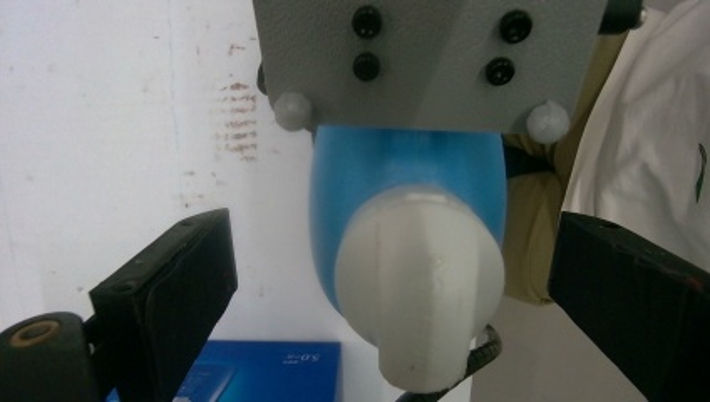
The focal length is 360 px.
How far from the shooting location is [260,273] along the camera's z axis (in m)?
0.366

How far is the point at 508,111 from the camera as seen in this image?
0.232ft

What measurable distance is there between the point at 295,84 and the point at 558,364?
4.446ft

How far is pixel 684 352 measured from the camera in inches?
2.43

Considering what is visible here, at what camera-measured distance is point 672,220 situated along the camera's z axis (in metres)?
0.354

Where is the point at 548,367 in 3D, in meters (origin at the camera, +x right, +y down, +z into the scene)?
(0.607, 0.523, 1.136)

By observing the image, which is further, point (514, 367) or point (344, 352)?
point (514, 367)

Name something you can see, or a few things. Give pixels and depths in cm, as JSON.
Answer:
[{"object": "white cap", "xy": [419, 283], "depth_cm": 6.3}]

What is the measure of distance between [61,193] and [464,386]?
0.457 m

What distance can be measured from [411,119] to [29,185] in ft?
1.428

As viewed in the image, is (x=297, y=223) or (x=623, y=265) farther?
(x=297, y=223)

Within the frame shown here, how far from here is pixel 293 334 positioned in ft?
1.238

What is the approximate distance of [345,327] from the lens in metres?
0.373

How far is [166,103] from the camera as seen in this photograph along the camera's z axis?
338 mm

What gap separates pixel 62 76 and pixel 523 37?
41.5 cm

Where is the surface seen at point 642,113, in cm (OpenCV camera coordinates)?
(29.3, -9.1, 36.9)

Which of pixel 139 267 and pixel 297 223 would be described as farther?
pixel 297 223

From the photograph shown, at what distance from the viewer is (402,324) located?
66 millimetres
